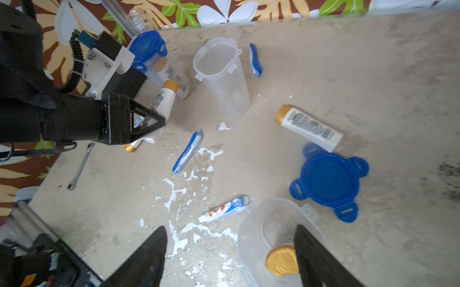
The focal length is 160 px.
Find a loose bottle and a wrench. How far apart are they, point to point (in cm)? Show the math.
Loose bottle: pixel (308, 129), depth ~ 29.4 cm
Wrench: pixel (81, 166), depth ~ 49.2 cm
Difference across the image ~ 60.2 cm
Depth difference = 49.2 - 29.4 = 19.8 cm
Total distance = sqrt(difference across the image**2 + depth difference**2) = sqrt(60.2**2 + 19.8**2) = 63.4 cm
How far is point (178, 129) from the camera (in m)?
0.427
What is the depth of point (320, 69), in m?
0.360
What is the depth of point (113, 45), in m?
0.236
